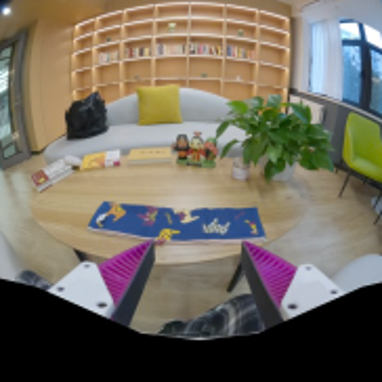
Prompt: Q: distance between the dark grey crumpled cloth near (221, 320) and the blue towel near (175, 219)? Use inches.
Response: 12.0

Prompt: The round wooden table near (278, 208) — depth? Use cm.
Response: 57.0

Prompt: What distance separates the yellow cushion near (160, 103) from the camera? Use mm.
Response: 1497

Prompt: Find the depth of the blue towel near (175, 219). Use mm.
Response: 523

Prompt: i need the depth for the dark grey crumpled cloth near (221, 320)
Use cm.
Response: 31.1

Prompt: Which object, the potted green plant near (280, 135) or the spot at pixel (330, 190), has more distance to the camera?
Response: spot at pixel (330, 190)

